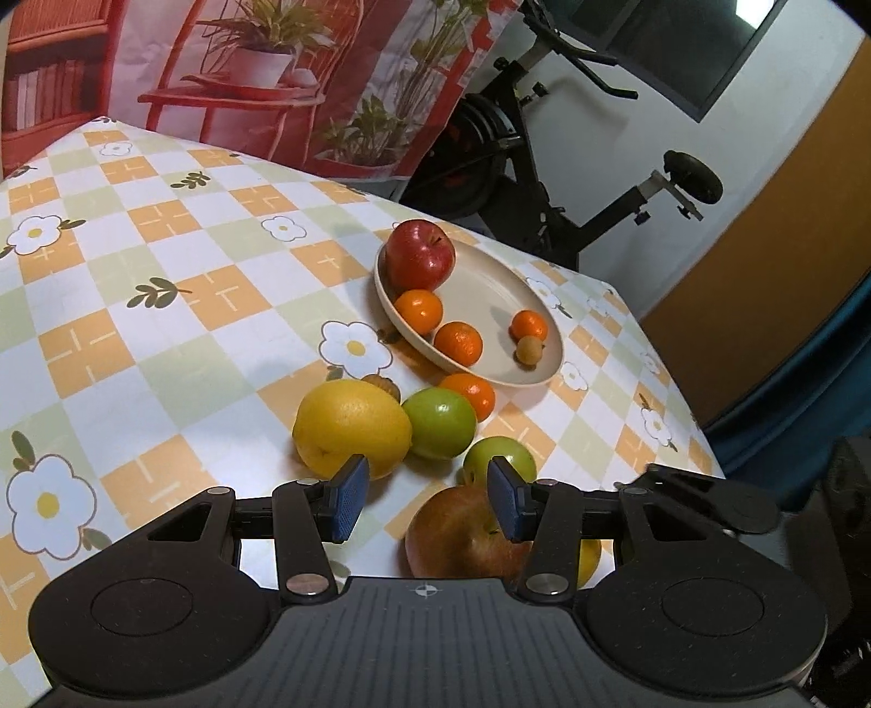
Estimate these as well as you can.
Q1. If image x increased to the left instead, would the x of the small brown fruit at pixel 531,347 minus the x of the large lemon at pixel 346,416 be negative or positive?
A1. negative

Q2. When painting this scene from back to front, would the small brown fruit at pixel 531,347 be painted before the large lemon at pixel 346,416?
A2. yes

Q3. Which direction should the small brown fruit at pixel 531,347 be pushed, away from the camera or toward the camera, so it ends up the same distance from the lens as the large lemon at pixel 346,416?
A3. toward the camera

